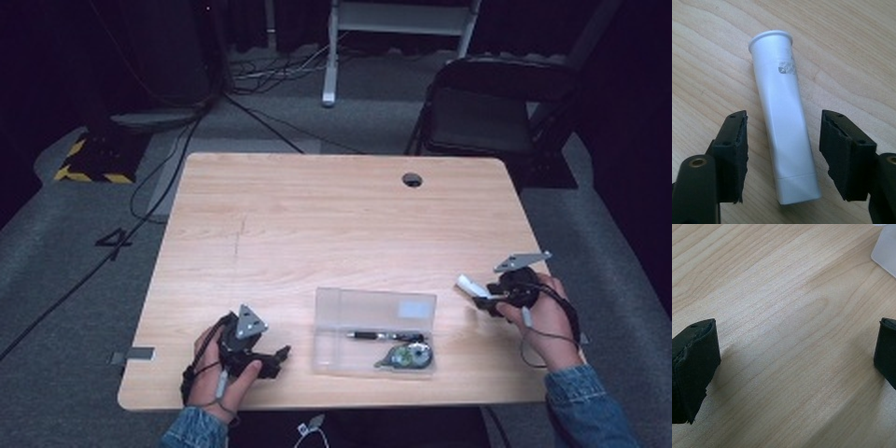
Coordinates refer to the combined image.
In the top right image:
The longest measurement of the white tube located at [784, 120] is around 8.7 centimeters.
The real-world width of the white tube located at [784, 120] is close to 1.9 centimeters.
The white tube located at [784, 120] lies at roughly 10.0 centimeters from the camera.
